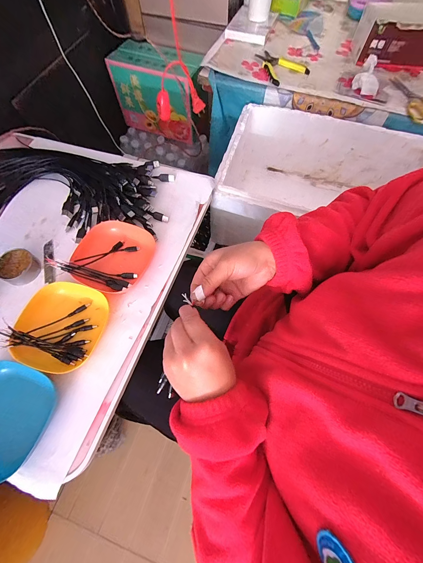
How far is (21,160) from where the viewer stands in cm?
55.8

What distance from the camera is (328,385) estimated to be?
21.2 centimetres

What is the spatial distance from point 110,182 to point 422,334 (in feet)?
1.800

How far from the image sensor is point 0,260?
0.443 meters

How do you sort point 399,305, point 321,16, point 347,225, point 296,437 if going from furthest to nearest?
1. point 321,16
2. point 347,225
3. point 296,437
4. point 399,305

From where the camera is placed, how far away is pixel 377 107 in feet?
2.047

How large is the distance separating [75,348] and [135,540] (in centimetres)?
70.4

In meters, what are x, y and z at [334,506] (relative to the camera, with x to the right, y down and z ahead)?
(0.085, 0.156, 0.168)

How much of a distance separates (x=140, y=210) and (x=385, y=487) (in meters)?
0.502

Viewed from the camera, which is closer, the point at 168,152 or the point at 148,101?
the point at 148,101

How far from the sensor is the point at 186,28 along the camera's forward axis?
0.799 m

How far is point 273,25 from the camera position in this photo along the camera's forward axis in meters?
0.784

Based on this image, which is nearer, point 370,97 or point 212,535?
point 212,535

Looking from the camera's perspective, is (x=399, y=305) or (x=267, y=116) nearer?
(x=399, y=305)

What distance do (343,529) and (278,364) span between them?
13.5 cm

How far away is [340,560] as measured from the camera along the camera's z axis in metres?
0.156

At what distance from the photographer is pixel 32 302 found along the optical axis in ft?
1.338

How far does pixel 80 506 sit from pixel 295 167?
49.09 inches

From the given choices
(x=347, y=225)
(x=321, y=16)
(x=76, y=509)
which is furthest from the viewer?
(x=321, y=16)

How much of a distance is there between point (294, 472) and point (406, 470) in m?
0.096

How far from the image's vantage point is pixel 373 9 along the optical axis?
649mm

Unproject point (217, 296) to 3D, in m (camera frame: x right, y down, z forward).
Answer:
(0.009, 0.020, 0.325)

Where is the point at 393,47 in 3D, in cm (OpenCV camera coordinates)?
(47.8, -61.4, 63.8)
